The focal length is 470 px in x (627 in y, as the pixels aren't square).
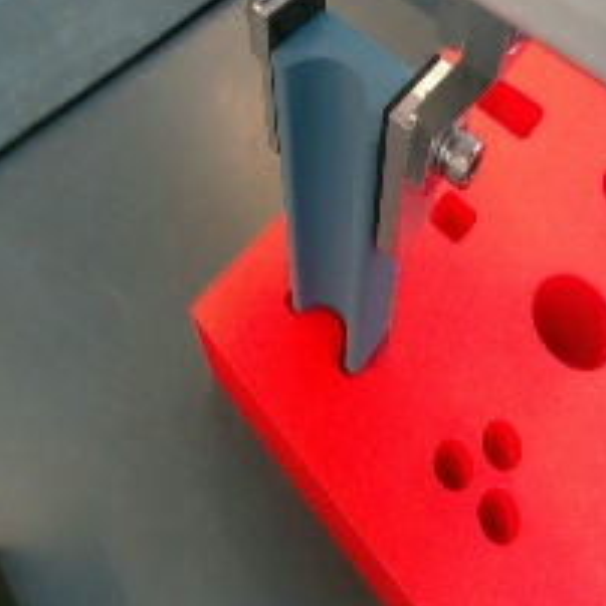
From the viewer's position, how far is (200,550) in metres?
0.213

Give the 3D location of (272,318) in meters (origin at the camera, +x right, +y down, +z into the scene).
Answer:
(-0.013, 0.005, 0.200)

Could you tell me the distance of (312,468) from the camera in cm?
17.6

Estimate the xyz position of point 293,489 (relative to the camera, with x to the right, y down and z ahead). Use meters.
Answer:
(-0.004, 0.065, 0.220)

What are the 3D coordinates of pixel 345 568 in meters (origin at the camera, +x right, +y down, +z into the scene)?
(0.018, 0.086, 0.206)

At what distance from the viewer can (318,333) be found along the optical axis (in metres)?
0.197

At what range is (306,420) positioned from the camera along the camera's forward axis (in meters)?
0.182

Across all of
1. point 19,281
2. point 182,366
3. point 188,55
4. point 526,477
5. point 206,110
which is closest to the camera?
point 526,477

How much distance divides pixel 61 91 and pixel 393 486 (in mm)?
293

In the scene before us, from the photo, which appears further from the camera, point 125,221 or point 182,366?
point 125,221

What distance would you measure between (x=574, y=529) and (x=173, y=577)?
6.31 inches

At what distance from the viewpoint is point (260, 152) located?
0.303 meters

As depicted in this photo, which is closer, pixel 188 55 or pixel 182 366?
pixel 182 366

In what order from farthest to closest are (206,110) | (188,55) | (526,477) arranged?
(188,55)
(206,110)
(526,477)

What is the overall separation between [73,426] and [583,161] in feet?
0.894

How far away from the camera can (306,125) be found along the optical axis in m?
0.140

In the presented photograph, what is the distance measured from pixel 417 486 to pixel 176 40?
301 millimetres

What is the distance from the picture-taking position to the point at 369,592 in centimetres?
20.2

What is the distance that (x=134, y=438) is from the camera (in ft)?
0.765

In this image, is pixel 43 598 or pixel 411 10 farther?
pixel 411 10

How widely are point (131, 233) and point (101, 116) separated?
8.5cm

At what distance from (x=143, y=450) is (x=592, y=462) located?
19.3 centimetres

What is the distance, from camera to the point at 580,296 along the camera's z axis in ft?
0.676
